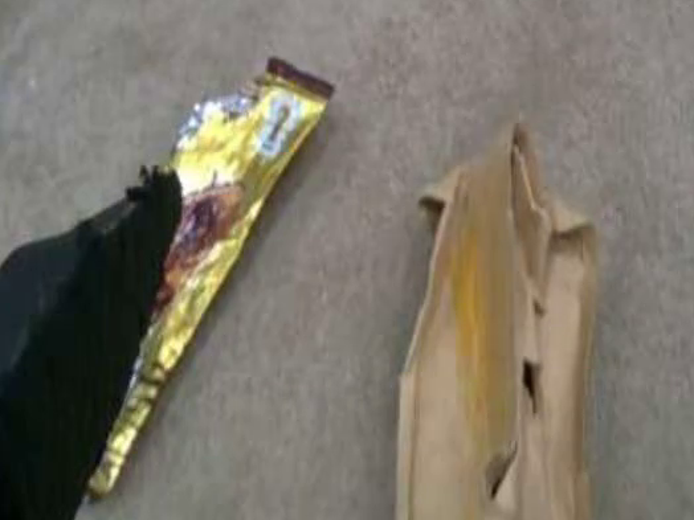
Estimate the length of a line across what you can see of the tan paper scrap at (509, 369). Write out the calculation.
True size ≈ 9.1 cm
Edges: (403, 368), (589, 371)
Apparent size = √((589 − 403)² + (371 − 368)²) = 186 px
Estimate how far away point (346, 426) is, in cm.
31.4
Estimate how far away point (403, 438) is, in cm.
27.9
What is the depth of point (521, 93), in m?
0.400
